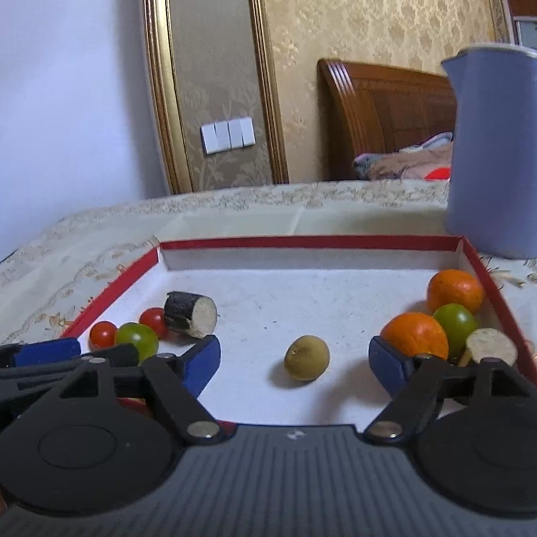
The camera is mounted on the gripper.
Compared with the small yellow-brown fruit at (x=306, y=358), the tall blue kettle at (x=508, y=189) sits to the right in the photo.
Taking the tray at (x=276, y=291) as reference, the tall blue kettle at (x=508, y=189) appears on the right side in the photo.
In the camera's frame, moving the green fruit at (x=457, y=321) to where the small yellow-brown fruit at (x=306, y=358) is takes 3.7 in to the left, 0.8 in down and 0.3 in forward.
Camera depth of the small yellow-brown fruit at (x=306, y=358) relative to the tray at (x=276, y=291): closer.
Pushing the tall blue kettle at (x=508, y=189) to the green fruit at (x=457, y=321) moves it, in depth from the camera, closer
